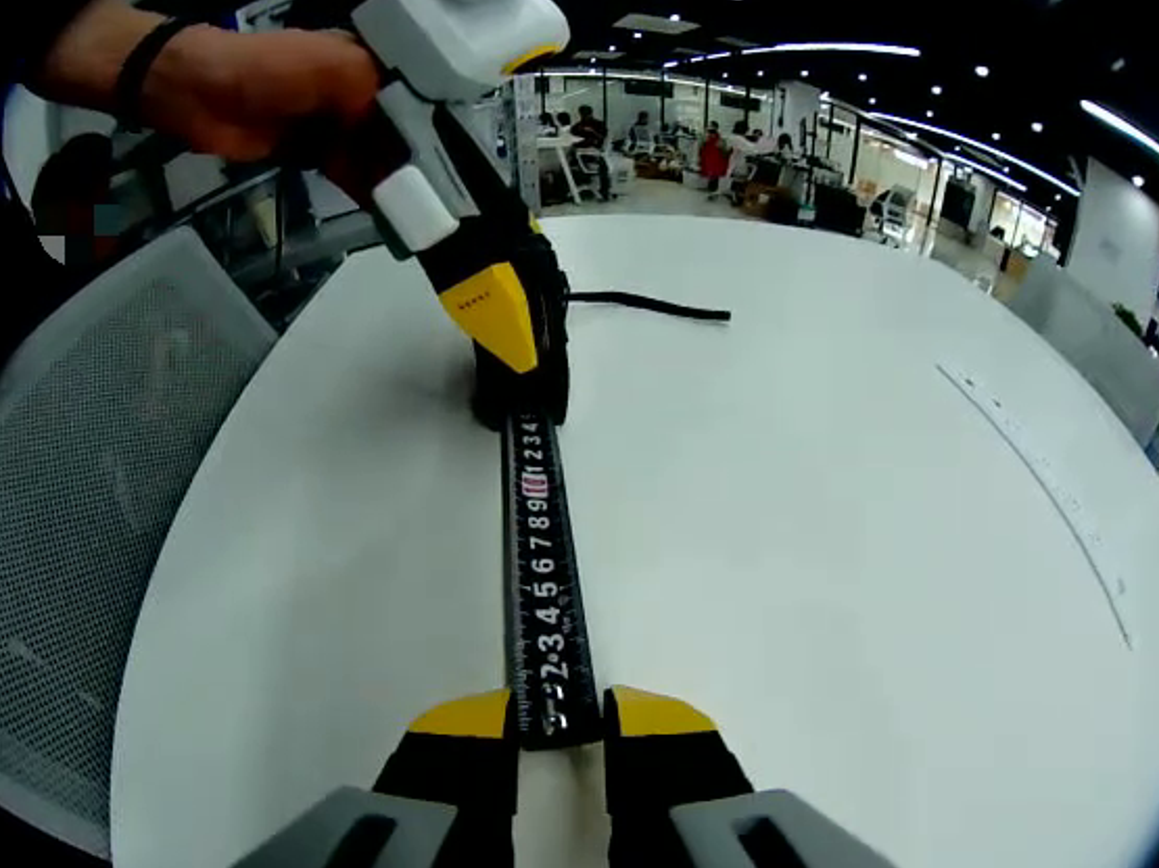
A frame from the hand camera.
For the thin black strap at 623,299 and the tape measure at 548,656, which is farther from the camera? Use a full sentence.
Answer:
Out of the thin black strap at 623,299 and the tape measure at 548,656, the one further from the camera is the thin black strap.
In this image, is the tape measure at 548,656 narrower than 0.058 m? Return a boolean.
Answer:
True
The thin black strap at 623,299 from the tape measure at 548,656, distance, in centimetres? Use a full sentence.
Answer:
The straight-line distance between the thin black strap at 623,299 and the tape measure at 548,656 is 28 cm.
